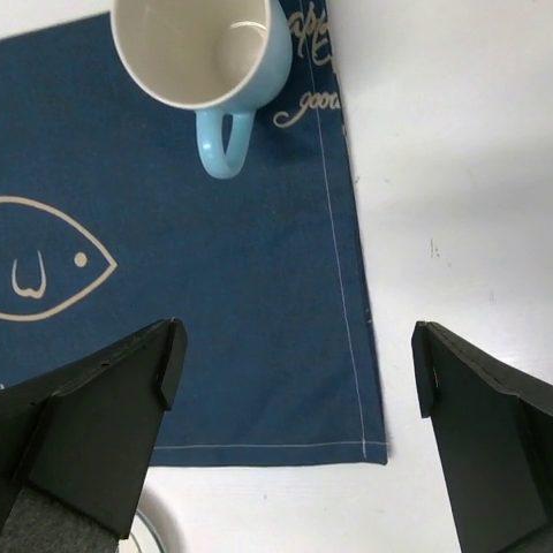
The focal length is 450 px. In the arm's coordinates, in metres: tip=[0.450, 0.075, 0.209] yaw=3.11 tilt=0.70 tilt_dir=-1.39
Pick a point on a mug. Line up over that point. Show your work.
Mug: at (213, 58)
Where the gripper would land: (353, 251)
Offset right in the picture ≈ -0.096 m
Offset up in the picture ≈ 0.133 m
Picture right, in the arm's axes = (cos(yaw), sin(yaw)) = (cos(3.11), sin(3.11)) = (-1.000, 0.032)
Picture up, in the arm's axes = (-sin(yaw), cos(yaw)) = (-0.032, -1.000)
Move = offset right × picture right + offset up × picture up = -0.096 × (-1.000, 0.032) + 0.133 × (-0.032, -1.000) = (0.092, -0.136) m
Target = tip + move = (0.450, 0.075) + (0.092, -0.136) = (0.542, -0.061) m
Length of the move = √(0.092² + (-0.136)²) = 0.164 m
Lined up before moving (within 0.02 m)? 0.164 ≥ 0.02, so no
